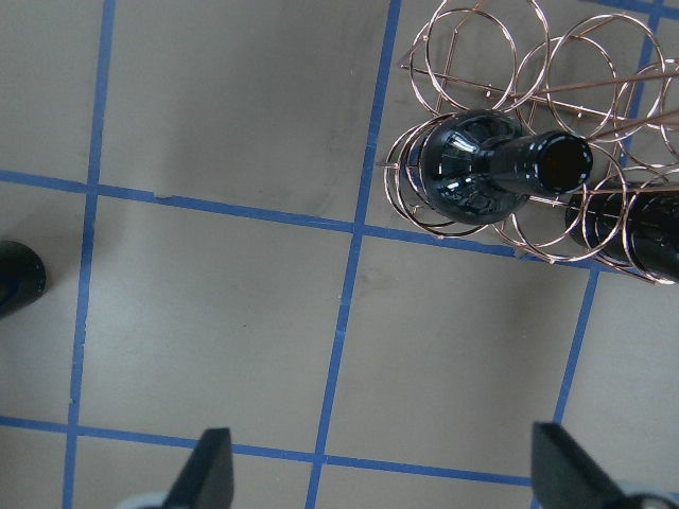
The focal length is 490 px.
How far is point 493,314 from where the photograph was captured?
0.482 metres

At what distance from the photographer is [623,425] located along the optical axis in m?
0.510

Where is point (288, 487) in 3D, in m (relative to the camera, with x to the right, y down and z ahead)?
(-0.055, 0.238, 0.503)

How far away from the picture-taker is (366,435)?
0.497 m

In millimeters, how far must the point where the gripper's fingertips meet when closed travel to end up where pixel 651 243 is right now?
283

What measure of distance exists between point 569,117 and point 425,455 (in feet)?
1.178

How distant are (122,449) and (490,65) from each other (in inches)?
19.98

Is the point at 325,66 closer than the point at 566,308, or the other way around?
the point at 325,66

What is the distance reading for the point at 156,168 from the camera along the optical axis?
44.4 cm

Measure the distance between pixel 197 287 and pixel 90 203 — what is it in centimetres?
12.2

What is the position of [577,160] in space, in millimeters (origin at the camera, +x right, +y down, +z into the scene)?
(100, -40, 210)

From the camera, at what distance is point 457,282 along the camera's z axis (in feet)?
1.559

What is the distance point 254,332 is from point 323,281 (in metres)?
0.083

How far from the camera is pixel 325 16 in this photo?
42.9 cm

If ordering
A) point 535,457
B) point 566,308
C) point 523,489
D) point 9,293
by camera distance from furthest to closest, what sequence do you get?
point 523,489 > point 566,308 > point 9,293 > point 535,457

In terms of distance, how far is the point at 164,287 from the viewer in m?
0.463

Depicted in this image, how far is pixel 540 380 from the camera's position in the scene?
49.6cm

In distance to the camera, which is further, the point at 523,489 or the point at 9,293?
the point at 523,489

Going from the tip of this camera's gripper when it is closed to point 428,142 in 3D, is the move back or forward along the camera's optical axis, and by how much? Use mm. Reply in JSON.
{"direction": "forward", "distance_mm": 158}

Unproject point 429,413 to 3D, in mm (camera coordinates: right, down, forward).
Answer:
(88, 160, 497)

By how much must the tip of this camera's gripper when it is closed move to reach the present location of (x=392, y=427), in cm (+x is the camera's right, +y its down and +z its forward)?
(3.9, 11.7, 33.7)

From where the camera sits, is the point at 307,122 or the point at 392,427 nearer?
the point at 307,122

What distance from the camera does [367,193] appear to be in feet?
1.499

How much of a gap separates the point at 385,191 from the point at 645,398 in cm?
34.5

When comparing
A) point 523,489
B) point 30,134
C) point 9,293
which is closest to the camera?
point 9,293

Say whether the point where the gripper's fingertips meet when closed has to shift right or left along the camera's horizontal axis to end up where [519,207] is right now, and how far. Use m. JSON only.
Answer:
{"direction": "right", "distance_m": 0.098}

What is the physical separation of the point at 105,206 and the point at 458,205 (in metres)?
0.322
